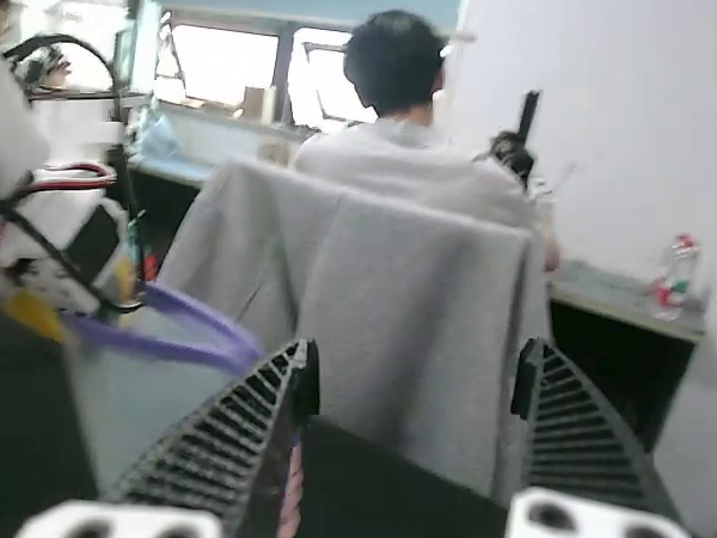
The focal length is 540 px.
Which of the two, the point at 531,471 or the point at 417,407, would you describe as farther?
the point at 417,407

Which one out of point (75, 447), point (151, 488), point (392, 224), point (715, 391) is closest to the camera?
point (151, 488)

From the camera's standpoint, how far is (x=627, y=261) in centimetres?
165.3

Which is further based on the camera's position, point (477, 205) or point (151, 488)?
point (477, 205)

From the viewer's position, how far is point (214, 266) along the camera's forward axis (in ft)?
2.256

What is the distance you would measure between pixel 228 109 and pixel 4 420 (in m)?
2.153

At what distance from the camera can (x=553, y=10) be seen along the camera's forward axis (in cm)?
173.7

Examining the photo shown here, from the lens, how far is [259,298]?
685 millimetres

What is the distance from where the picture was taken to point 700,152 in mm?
1529

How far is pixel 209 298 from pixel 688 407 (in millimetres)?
1371

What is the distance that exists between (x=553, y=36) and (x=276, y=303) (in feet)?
4.966

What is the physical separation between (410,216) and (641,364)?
1.069m

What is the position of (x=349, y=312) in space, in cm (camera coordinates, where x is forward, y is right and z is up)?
(65.8, -1.1, -5.3)

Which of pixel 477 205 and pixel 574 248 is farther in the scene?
pixel 574 248

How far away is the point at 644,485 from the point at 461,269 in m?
0.558

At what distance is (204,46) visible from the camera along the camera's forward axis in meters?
2.481

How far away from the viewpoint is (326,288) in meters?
0.660

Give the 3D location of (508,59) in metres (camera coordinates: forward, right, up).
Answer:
(1.832, 0.510, 0.713)

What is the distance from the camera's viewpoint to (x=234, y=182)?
670 millimetres

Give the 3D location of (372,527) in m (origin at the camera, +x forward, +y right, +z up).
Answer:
(0.419, 0.010, -0.197)

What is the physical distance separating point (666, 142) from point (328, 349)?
138.9cm

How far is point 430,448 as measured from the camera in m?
0.673

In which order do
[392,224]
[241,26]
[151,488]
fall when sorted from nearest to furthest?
[151,488] → [392,224] → [241,26]
